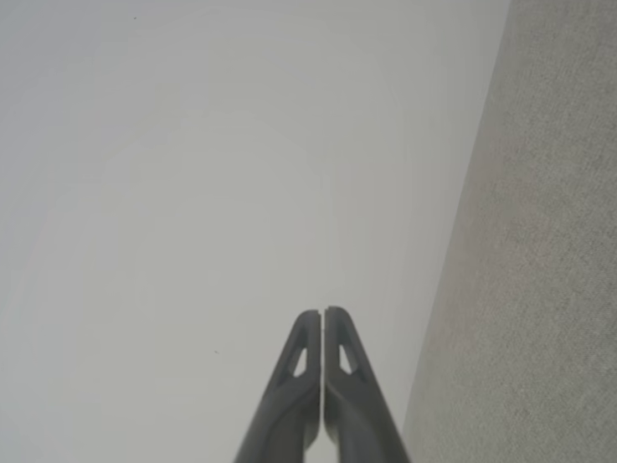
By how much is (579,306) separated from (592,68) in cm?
11.9

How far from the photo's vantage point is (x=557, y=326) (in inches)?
8.49

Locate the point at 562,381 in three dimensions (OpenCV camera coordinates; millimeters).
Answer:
(136, 80, 211)

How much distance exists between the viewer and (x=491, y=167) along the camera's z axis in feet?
1.047

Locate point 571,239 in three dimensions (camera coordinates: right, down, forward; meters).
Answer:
(0.138, 0.004, 0.210)

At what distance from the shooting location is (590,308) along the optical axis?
0.192m

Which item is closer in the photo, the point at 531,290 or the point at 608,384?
the point at 608,384

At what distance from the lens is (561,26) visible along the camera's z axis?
23.3 centimetres

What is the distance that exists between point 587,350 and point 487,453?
14.5 centimetres

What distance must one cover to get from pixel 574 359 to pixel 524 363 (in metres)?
0.051

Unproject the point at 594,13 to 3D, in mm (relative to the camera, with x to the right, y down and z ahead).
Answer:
(143, -109, 201)

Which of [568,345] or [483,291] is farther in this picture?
[483,291]

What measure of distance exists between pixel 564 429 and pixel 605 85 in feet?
0.573

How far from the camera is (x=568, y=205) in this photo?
215 millimetres

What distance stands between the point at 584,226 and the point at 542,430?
0.120 m

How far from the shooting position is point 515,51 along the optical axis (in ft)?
0.981

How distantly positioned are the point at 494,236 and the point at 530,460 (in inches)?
5.94

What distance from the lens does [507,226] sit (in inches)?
11.13

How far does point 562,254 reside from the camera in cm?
21.6

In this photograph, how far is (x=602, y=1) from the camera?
7.71 inches

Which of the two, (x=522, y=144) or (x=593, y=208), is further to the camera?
(x=522, y=144)
